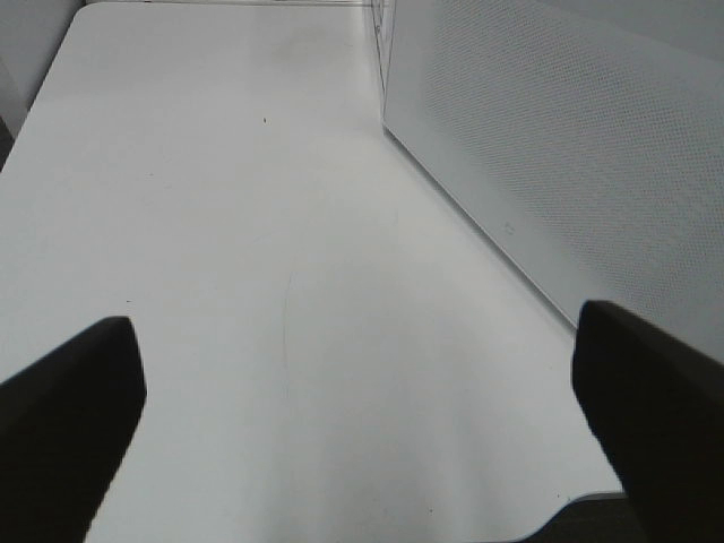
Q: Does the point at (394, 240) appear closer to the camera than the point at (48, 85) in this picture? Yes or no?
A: yes
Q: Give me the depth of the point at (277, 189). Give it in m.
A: about 0.490 metres
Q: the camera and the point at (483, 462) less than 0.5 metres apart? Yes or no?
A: yes
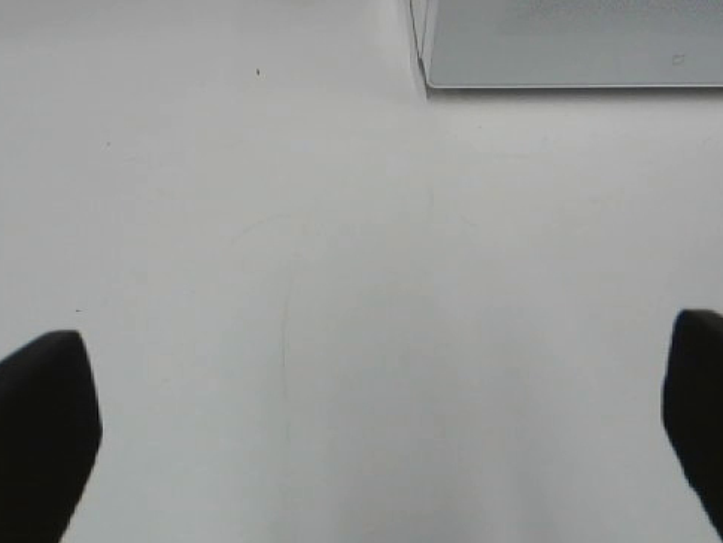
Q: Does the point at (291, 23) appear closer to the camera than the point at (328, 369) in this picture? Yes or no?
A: no
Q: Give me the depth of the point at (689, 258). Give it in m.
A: about 0.446 metres
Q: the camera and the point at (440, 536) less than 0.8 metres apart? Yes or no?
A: yes
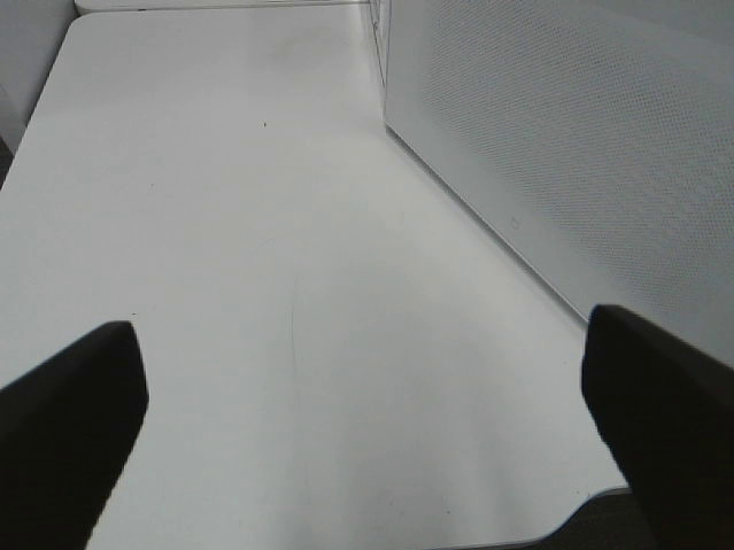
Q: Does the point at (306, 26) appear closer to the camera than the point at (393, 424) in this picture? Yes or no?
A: no
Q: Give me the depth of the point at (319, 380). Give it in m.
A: about 0.378 metres
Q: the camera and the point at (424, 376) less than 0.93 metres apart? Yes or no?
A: yes
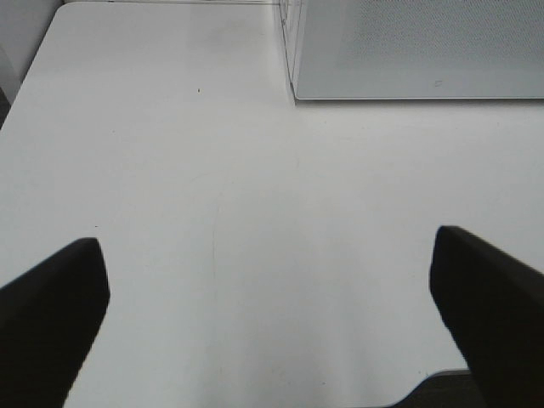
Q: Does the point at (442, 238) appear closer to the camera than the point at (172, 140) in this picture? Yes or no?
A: yes
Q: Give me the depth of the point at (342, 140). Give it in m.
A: about 0.501 metres
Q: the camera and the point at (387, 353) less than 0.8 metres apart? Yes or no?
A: yes
